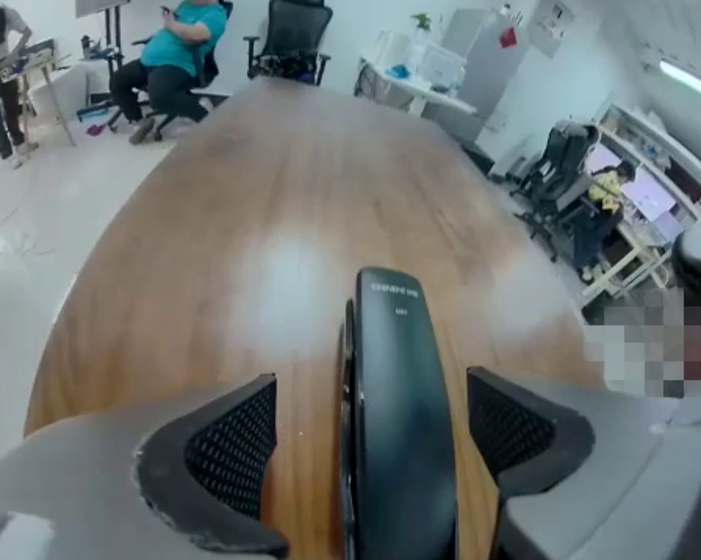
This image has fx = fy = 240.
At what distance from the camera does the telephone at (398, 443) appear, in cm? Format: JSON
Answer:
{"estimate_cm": 8.9}
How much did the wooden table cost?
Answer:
Can't tell from the photo.
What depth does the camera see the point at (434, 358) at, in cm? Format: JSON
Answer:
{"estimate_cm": 11.4}
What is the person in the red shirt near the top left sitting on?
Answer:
An office chair, but the shirt is teal.
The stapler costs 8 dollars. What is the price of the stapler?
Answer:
The stapler costs 8 dollars.
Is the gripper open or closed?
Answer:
The gripper is open.
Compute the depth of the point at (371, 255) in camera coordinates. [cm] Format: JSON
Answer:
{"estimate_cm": 21.6}
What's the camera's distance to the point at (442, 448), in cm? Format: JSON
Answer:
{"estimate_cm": 9.0}
